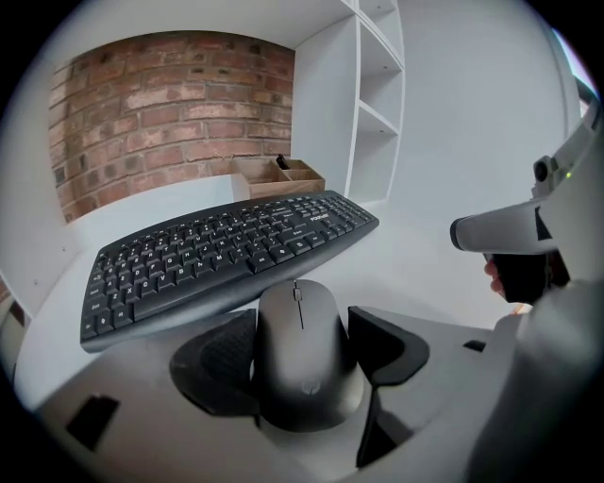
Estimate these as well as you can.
The distance between the lens and the keyboard at pixel (226, 250) is 13.8 centimetres.
Seen from the camera, the spot at pixel (289, 308) lies at a depth of 8.8 centimetres.
As the crow flies, the keyboard at pixel (226, 250) to the spot at pixel (289, 308) is 9.2 centimetres.
The segment joining the mouse at pixel (305, 324) and the spot at pixel (351, 300) has a length of 6.8 centimetres.
From the viewpoint of this photo, the mouse at pixel (305, 324) is 7.7 centimetres away.
The camera sees the spot at pixel (221, 184) at a depth of 33.9 centimetres.
